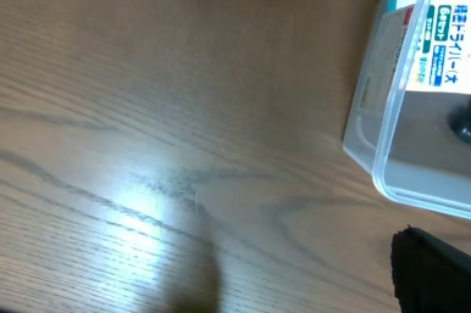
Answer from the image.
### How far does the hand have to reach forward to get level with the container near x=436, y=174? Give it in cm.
23.0cm

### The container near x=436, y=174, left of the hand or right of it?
right

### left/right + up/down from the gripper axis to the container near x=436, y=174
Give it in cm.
21.7cm to the right, then 14.3cm down

